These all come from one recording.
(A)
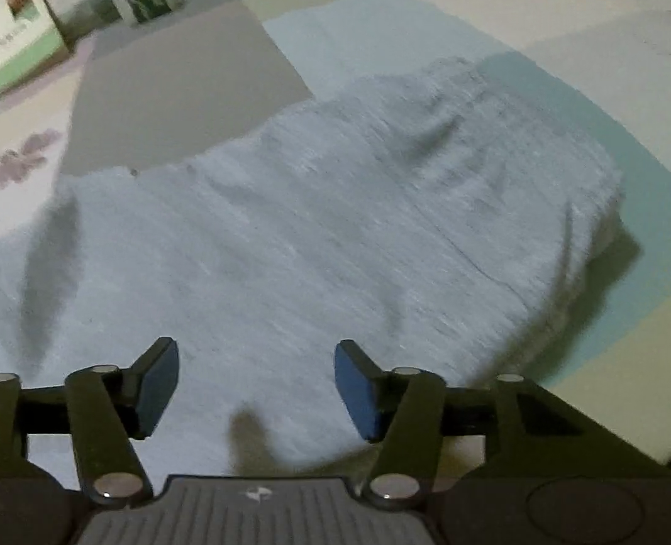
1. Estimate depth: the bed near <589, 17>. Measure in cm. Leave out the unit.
35.2
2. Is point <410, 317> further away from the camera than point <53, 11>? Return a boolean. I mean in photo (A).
False
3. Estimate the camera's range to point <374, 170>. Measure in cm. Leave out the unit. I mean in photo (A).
25.3
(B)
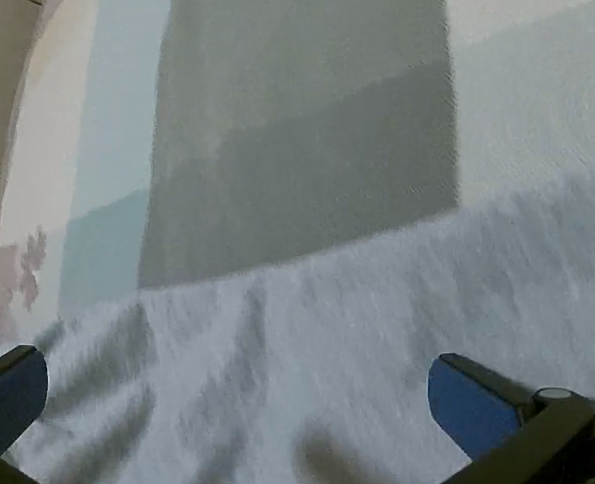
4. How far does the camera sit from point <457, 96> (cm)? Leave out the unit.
16.2
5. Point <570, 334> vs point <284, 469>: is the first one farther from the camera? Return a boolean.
False
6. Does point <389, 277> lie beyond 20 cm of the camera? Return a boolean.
False
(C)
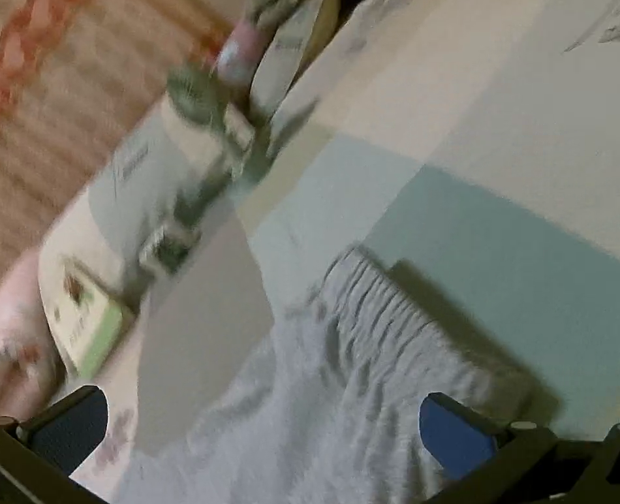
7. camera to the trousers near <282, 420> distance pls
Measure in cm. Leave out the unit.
27.3
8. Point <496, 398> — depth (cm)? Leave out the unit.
15.8
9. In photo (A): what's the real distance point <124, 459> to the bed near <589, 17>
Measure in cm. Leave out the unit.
48.5
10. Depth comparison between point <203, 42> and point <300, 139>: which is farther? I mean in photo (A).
point <203, 42>
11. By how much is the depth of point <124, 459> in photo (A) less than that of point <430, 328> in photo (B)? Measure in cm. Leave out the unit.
9.5
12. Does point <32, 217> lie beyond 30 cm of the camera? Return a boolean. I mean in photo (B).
True
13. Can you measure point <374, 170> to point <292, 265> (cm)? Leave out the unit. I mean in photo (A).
7.0
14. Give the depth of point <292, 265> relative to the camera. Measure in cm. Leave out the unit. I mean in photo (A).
23.7
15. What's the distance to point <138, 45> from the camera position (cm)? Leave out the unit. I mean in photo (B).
41.2
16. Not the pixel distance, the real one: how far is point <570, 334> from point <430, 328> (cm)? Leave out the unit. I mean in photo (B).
4.4
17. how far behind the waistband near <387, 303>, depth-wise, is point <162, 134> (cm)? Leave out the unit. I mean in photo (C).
64.7
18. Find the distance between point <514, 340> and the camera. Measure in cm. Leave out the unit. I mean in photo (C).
19.6
